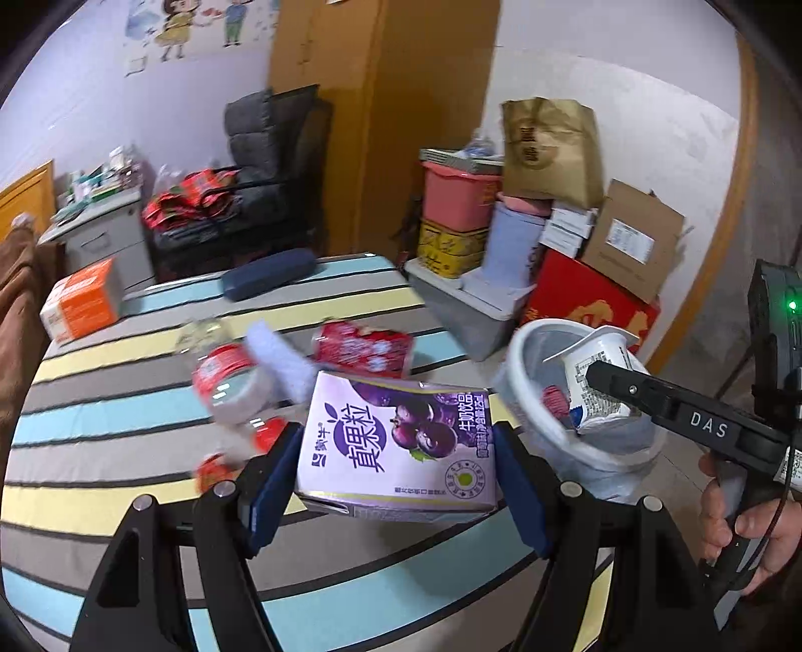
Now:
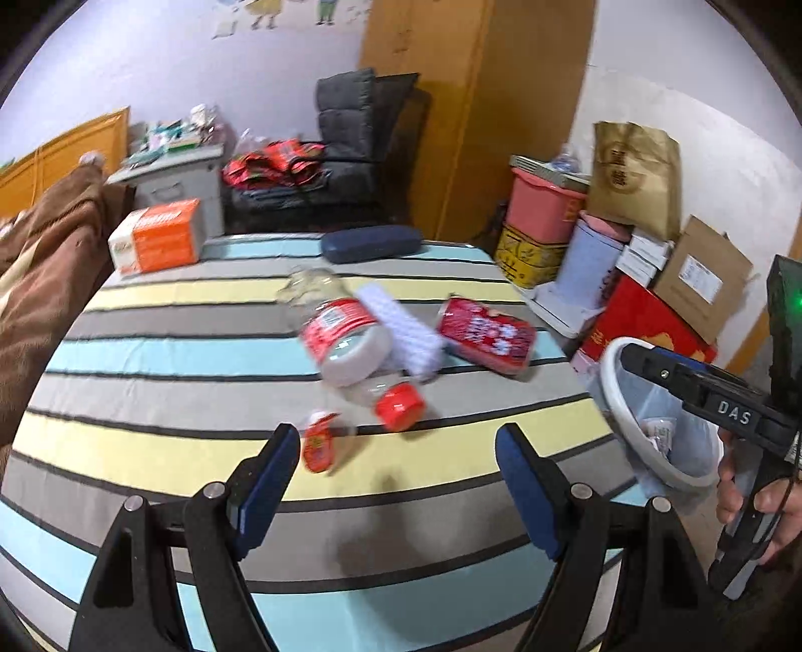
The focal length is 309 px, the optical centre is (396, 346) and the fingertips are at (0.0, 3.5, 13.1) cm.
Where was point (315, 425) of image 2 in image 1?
[204, 466]
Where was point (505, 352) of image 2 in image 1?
[382, 368]
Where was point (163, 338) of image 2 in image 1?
[97, 401]
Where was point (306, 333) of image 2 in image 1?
[195, 383]
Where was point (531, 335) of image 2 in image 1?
[407, 346]
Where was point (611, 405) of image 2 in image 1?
[517, 394]
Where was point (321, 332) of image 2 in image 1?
[203, 382]
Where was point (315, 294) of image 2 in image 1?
[209, 340]
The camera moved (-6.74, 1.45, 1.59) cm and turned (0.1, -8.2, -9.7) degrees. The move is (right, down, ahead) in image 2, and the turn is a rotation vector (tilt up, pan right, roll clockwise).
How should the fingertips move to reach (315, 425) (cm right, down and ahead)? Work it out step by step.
Same point in image 1: (204, 466)
Lens distortion: too large to triangulate
Estimated depth ≈ 15.9 cm
Right of the camera ≈ -4.4 cm
Down from the camera ≈ 4.3 cm
Offset = (right, down, depth) − fingertips = (-4.4, 4.3, 15.9) − (0.0, 3.5, 13.1) = (-4.4, 0.8, 2.8) cm
If I closed now, would that point be between the fingertips? no
